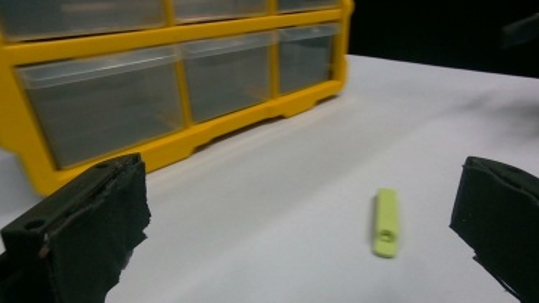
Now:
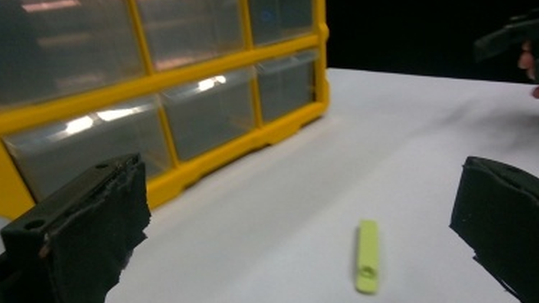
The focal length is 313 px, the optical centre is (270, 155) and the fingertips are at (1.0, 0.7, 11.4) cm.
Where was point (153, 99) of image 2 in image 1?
[172, 52]
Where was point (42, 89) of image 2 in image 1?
[57, 22]
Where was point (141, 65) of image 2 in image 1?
[162, 13]
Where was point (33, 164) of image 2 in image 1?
[46, 101]
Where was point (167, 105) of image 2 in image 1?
[186, 61]
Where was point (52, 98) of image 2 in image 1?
[68, 34]
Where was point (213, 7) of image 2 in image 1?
out of view
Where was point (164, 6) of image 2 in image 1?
out of view
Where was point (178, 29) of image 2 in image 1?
out of view
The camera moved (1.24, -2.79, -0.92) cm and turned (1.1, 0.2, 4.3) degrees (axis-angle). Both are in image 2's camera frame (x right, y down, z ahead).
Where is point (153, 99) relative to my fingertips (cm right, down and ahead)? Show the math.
Match in image 1: (172, 52)
Lens distortion: small
Without the rotation = (172, 52) rotated by (-1.1, -0.2, -4.3) degrees = (164, 66)
Shift in y = 66 − 99 = -33 px
Pixels from centre = 66 − 155 = -89 px
Depth = (focal length × move down − pixels from centre × move ahead) / shift = (313 × (-2.79) − (-89) × (-0.92)) / (-33) = (-873.27 − 81.88) / (-33) = -955.15 / (-33) = 28.9 cm
Right of the camera = (x − centre x) × depth / focal length = (153 − 270) × 28.9 / 313 = -10.8 cm
Down from the camera = (y − centre y) × depth / focal length = (99 − 155) × 28.9 / 313 = -5.2 cm
From the fingertips = (right, down, depth) − fingertips = (-10.8, -5.2, 28.9) − (1.0, 0.7, 11.4) = (-11.8, -5.9, 17.5) cm
Would closing now pinch that exact spot? no
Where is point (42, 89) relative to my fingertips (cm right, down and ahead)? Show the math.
Match in image 1: (57, 22)
Lens distortion: small
Without the rotation = (57, 22) rotated by (-1.1, -0.2, -4.3) degrees = (48, 45)
Shift in y = 45 − 89 = -44 px
Pixels from centre = 45 − 155 = -110 px
Depth = (focal length × move down − pixels from centre × move ahead) / shift = (313 × (-2.79) − (-110) × (-0.92)) / (-44) = (-873.27 − 101.2) / (-44) = -974.47 / (-44) = 22.1 cm
Right of the camera ≈ -16.3 cm
Down from the camera ≈ -4.7 cm
From the fingertips = (right, down, depth) − fingertips = (-16.3, -4.7, 22.1) − (1.0, 0.7, 11.4) = (-17.3, -5.4, 10.7) cm
Would closing now pinch that exact spot? no
